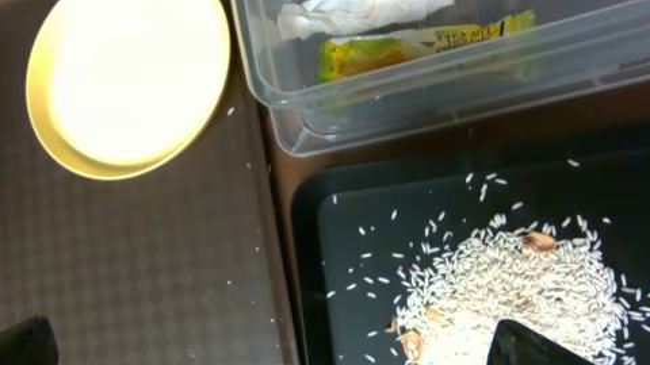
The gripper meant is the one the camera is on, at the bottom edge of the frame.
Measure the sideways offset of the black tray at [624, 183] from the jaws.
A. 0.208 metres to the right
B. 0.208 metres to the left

A

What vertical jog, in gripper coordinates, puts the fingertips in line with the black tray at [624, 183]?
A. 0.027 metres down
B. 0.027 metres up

A

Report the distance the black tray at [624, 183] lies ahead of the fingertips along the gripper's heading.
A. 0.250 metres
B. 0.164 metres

B

